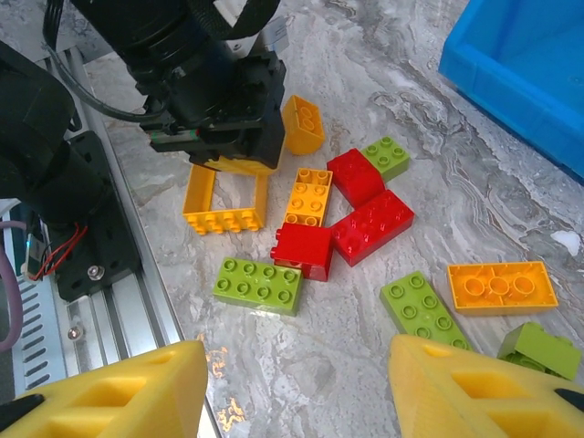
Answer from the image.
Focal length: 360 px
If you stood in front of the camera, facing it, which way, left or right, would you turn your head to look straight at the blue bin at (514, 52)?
left
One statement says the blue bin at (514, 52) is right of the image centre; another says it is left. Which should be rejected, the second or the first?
the second
